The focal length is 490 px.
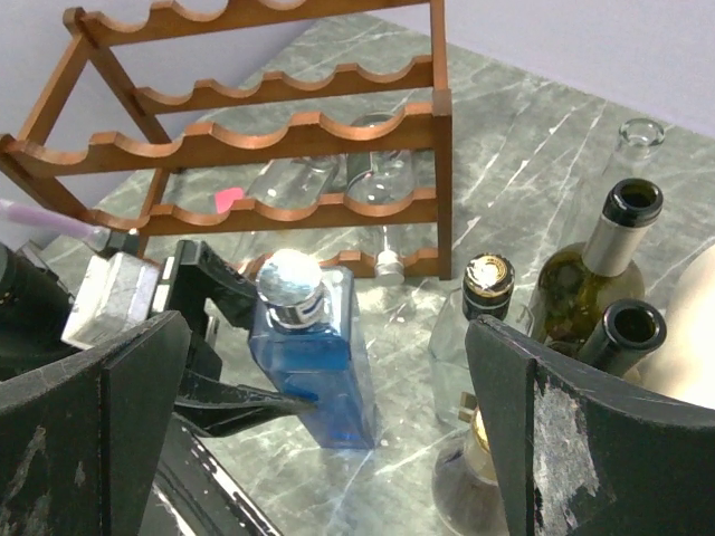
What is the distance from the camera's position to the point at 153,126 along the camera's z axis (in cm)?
69.0

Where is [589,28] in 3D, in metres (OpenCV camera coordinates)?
(0.312, -0.323, 0.654)

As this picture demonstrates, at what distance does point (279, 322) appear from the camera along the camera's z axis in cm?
27.0

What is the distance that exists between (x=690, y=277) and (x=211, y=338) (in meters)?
0.39

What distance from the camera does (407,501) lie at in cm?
48.0

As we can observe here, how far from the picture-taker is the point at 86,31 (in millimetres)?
551

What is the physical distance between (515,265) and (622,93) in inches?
12.40

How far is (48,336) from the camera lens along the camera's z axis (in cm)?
29.5

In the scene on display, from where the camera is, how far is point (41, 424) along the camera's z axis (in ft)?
0.26

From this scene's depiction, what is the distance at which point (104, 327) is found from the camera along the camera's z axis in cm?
24.5

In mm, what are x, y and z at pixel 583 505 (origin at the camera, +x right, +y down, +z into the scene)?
(36, 38, 78)

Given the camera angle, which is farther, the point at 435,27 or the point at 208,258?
the point at 435,27

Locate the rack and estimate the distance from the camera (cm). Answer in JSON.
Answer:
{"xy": [287, 145], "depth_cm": 41.7}

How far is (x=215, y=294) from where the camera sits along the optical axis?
0.35m

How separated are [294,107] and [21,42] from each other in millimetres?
379

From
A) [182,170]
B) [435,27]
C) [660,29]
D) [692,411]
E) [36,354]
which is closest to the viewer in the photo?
[692,411]

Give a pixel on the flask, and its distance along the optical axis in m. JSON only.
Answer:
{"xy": [315, 357], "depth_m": 0.291}

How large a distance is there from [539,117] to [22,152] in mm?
643

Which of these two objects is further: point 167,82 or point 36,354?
point 167,82
